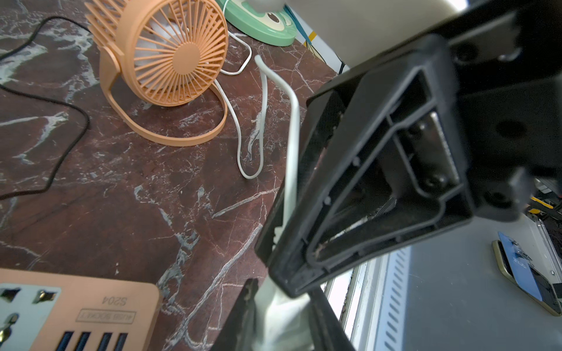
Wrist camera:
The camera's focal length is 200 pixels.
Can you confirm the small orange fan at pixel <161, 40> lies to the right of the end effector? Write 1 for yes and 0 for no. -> 0
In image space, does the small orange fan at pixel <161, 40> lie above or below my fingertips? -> above
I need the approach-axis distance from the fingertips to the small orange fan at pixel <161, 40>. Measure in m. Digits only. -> 0.170
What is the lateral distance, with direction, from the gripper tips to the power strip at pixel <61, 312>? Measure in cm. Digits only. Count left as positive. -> 14.7
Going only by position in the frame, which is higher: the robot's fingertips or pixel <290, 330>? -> the robot's fingertips
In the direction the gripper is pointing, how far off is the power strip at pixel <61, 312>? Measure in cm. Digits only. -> 1.7
